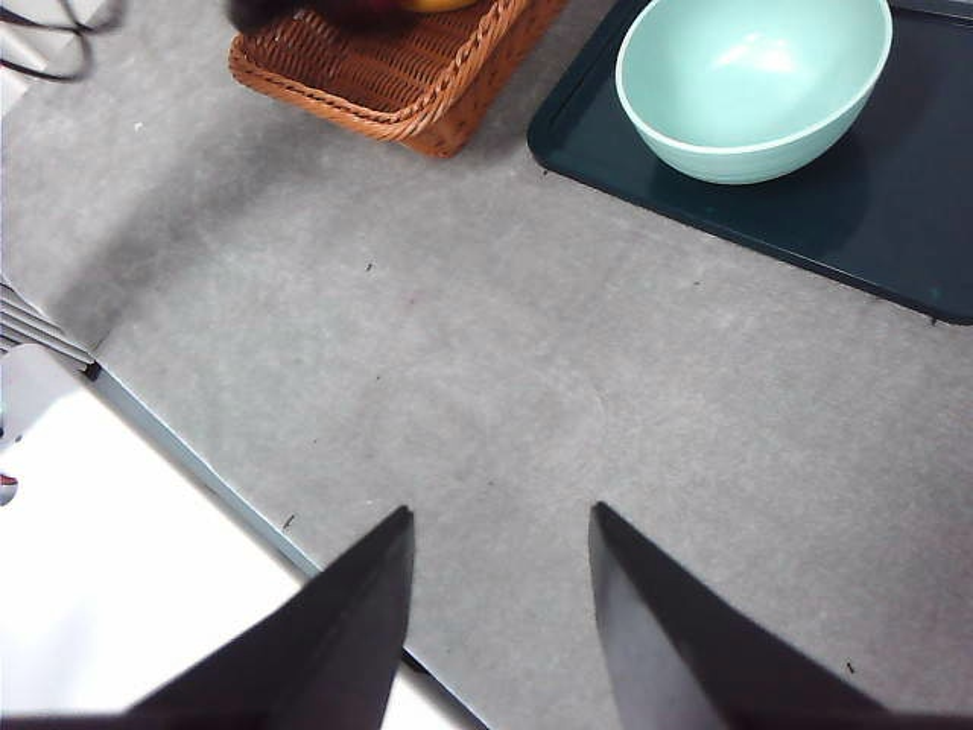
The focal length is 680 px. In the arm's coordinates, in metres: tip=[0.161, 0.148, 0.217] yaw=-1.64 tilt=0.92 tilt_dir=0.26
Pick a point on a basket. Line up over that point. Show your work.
Basket: at (397, 69)
Where the gripper would land: (681, 641)
Offset right in the picture ≈ -0.146 m
Offset up in the picture ≈ 0.369 m
Picture right, in the arm's axes = (cos(yaw), sin(yaw)) = (cos(-1.64), sin(-1.64)) = (-0.069, -0.998)
Picture up, in the arm's axes = (-sin(yaw), cos(yaw)) = (0.998, -0.069)
Move = offset right · picture right + offset up · picture up = -0.146 · (-0.069, -0.998) + 0.369 · (0.998, -0.069) = (0.378, 0.120) m
Goal = tip + move = (0.161, 0.148) + (0.378, 0.120) = (0.539, 0.268) m
Distance to move = √(0.378² + 0.120²) = 0.397 m
Lined up to begin with (within 0.02 m)? 0.397 ≥ 0.02, so no
